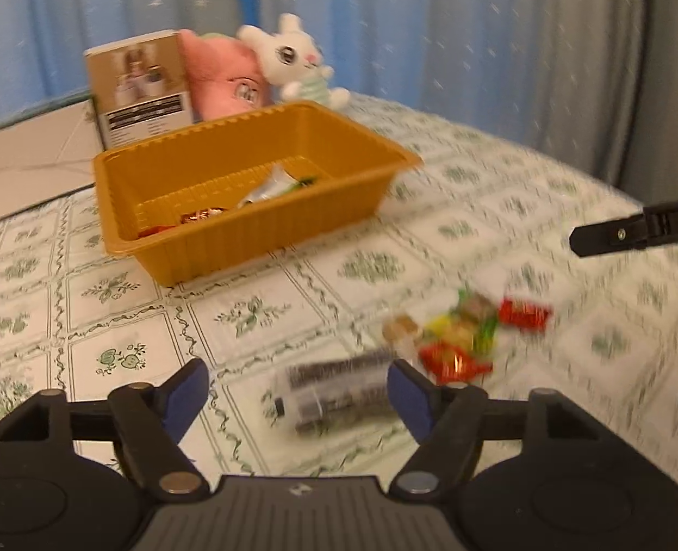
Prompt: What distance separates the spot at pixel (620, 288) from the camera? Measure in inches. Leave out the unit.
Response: 11.7

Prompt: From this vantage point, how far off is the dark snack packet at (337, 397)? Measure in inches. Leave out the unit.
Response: 8.1

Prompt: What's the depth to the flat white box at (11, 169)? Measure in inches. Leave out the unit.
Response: 15.5

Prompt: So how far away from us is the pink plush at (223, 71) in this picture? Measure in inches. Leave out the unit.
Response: 21.0

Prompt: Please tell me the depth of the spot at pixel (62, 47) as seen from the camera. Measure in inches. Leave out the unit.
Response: 24.1

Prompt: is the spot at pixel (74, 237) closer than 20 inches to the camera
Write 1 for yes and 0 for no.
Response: 1

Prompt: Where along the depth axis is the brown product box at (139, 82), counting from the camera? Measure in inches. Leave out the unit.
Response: 18.0

